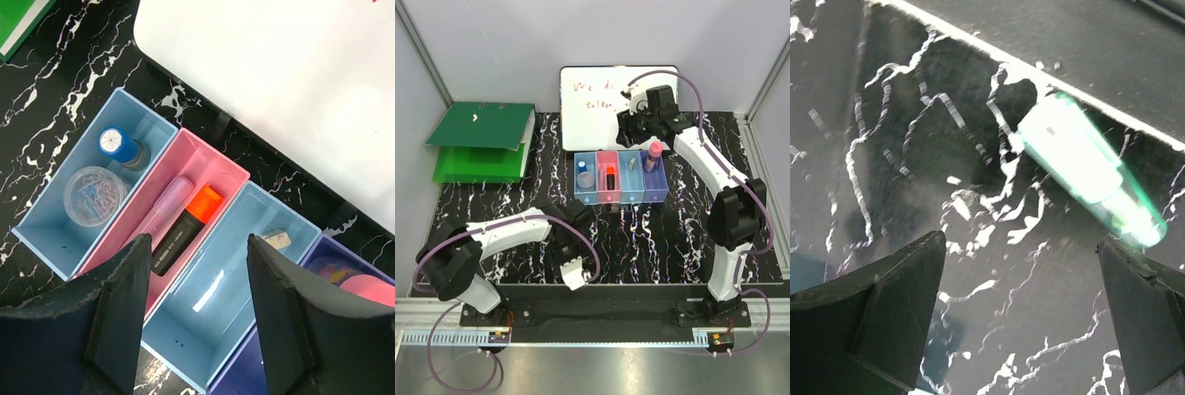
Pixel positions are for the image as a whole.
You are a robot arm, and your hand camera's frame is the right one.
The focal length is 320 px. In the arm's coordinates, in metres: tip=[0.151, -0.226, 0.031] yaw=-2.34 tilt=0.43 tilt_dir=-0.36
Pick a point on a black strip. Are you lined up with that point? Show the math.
Black strip: at (1157, 58)
Spot straight below the gripper: (1030, 218)
Offset right in the image ≈ 0.051 m
Offset up in the image ≈ 0.078 m
Image right, in the arm's axes = (cos(yaw), sin(yaw)) = (cos(-2.34), sin(-2.34)) = (-0.696, -0.718)
Image up, in the arm's axes = (-sin(yaw), cos(yaw)) = (0.718, -0.696)
Move = offset right × image right + offset up × image up = 0.051 × (-0.696, -0.718) + 0.078 × (0.718, -0.696) = (0.021, -0.091) m
Goal = tip + move = (0.151, -0.226) + (0.021, -0.091) = (0.172, -0.317) m
Distance to move = √(0.021² + (-0.091)²) = 0.093 m
Lined up (within 0.02 m)? 0.093 ≥ 0.02, so no
